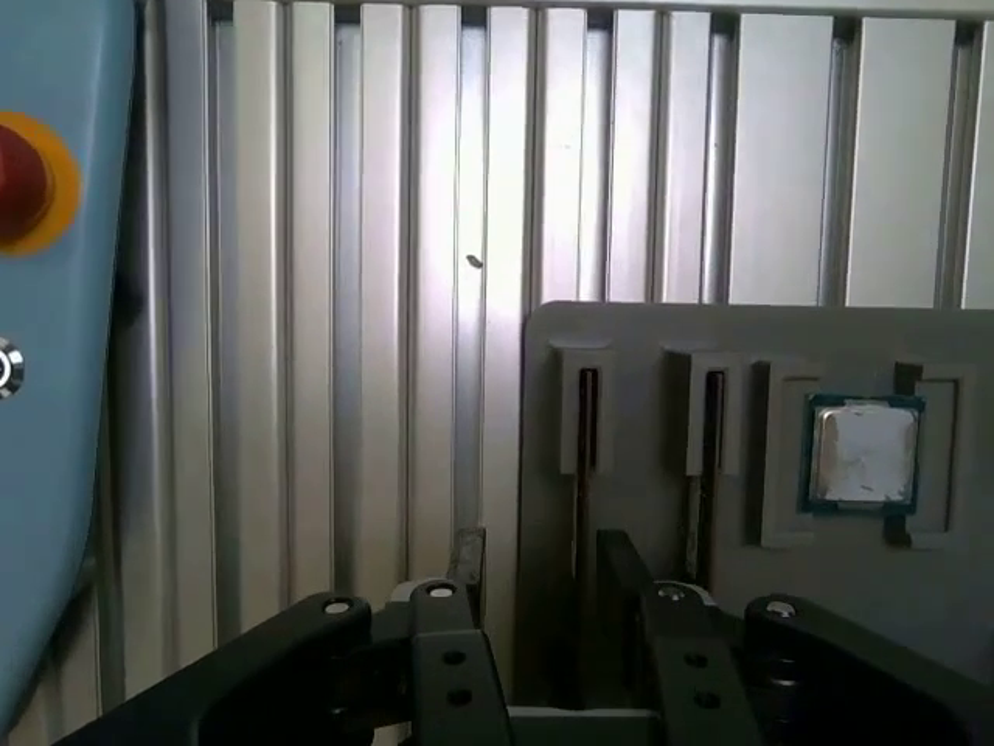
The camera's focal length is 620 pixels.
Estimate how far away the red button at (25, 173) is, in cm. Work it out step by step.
Real span: about 2.3 cm
Opposite edges: (25, 140), (25, 233)
Span in the image = 233 - 140 = 93 px
Distance from the camera = focal length * real span / span in the image = 620 * 2.3 / 93 = 15.3 cm
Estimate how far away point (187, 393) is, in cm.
19.9
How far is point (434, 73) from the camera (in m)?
0.193
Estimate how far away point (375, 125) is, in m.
0.194
